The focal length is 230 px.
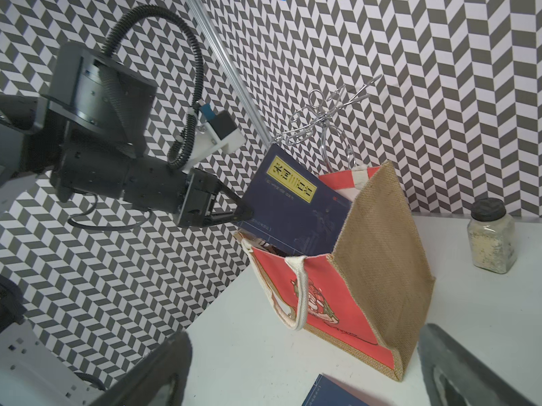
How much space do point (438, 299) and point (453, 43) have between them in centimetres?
40.6

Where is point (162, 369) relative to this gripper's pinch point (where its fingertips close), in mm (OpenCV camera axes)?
(-45, 1, -13)

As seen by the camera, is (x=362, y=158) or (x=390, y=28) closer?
(x=390, y=28)

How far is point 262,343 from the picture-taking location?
49.0cm

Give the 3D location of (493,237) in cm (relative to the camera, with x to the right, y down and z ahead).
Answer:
(34.1, 5.0, 32.4)

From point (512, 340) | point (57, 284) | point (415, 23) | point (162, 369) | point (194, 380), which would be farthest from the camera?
point (57, 284)

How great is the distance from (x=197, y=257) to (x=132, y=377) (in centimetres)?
73.5

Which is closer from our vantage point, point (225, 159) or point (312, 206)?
point (312, 206)

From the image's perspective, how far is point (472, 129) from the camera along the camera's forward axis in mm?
410

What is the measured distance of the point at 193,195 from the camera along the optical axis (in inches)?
11.07

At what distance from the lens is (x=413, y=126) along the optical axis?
488 mm

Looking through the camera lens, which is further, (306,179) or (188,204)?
(306,179)

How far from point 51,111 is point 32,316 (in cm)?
61.2

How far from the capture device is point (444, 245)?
0.447 m

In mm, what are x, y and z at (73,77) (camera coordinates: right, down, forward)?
(-170, -100, 213)

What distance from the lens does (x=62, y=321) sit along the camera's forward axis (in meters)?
0.603

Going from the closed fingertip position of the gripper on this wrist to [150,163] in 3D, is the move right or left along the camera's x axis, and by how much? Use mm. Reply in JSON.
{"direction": "left", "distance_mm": 141}

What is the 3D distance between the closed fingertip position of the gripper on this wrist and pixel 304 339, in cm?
41.0

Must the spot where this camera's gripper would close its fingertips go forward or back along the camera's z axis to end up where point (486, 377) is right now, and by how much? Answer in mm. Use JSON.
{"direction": "back", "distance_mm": 37}

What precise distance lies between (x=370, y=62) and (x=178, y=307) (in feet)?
2.705

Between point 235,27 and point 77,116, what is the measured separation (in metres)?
0.654

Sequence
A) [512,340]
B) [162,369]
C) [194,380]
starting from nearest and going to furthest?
[162,369] → [512,340] → [194,380]

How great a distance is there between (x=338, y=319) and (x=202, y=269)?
56.3cm

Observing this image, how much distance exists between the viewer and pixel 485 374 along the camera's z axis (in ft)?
0.187

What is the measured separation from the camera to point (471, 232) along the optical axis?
353mm

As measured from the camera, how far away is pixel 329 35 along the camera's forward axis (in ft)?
1.680

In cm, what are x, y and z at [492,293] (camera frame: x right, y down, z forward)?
(35.2, 13.4, 33.2)
